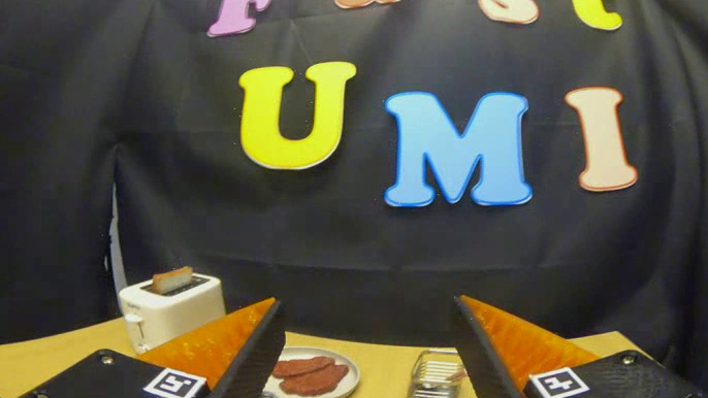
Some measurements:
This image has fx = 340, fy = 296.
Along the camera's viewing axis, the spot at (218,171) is 32.4 inches out.
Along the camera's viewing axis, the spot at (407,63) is 28.7 inches out.
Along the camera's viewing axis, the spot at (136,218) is 34.9 inches out.
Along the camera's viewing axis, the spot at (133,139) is 35.7 inches out.
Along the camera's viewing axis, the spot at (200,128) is 33.2 inches out.
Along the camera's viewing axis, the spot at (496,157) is 26.7 inches out.
